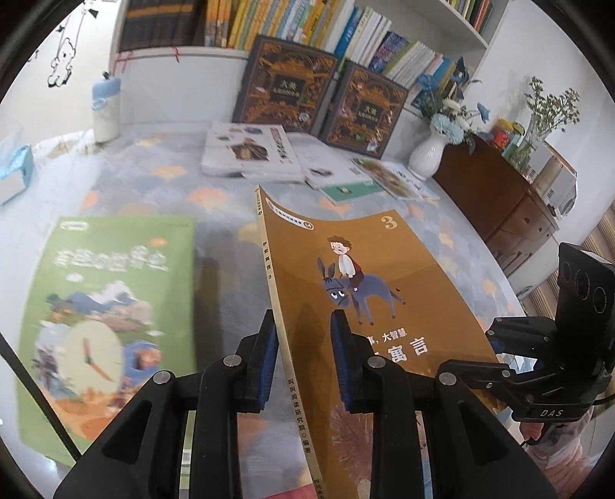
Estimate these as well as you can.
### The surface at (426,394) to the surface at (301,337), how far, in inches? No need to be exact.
3 in

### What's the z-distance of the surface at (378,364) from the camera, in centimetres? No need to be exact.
8 cm

